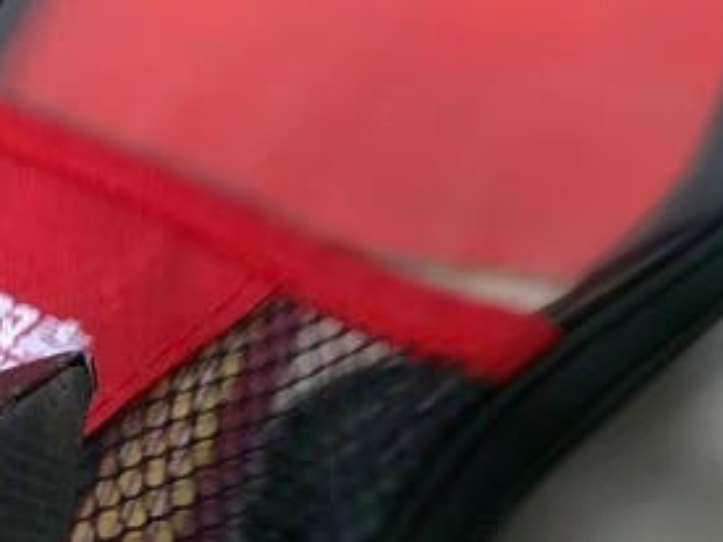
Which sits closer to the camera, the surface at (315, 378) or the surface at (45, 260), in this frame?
The surface at (315, 378)

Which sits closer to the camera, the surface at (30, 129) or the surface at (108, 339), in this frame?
The surface at (108, 339)

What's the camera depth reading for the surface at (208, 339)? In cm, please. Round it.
15 cm

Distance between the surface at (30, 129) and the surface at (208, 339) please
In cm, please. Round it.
6 cm

